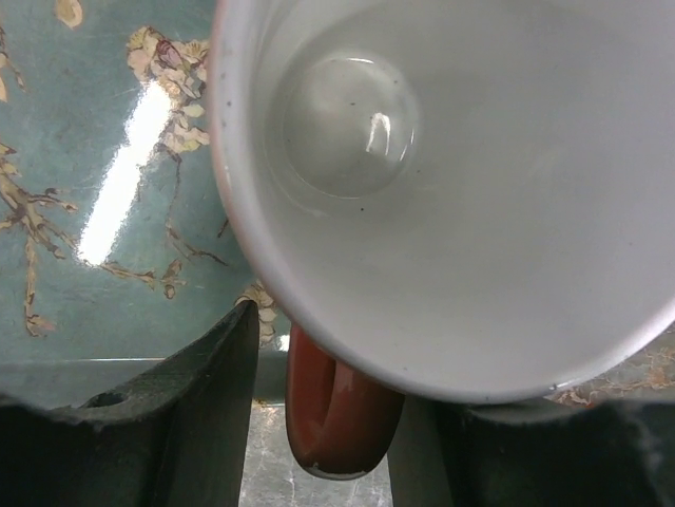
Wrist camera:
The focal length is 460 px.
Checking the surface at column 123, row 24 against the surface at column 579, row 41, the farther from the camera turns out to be the surface at column 123, row 24.
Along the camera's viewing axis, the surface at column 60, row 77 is 132 mm out.
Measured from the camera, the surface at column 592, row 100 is 88 mm away.
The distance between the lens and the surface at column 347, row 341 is 60 mm.
